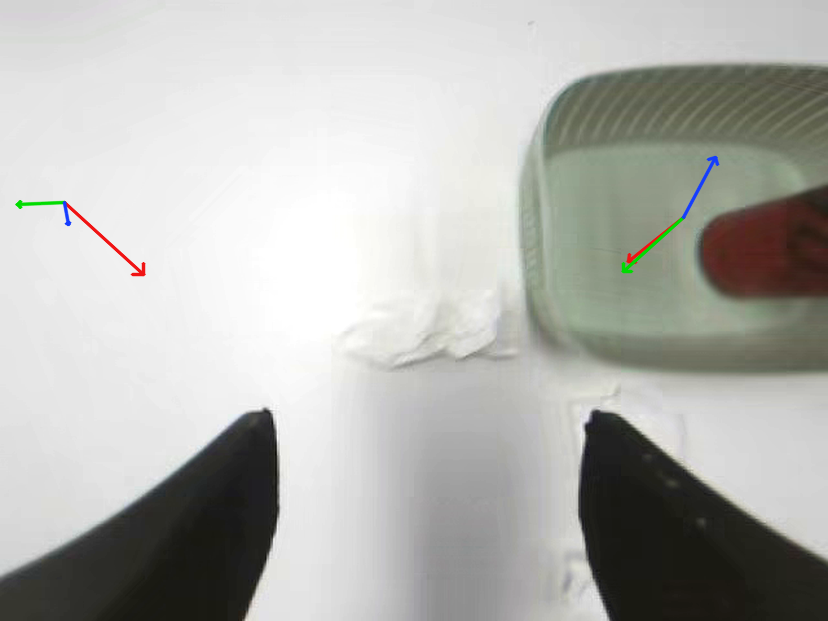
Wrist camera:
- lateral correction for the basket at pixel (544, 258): Right.
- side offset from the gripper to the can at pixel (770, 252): Right: 18.3cm.
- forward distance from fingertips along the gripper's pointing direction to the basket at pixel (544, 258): 26.9cm.
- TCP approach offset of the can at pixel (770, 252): 22.5cm.
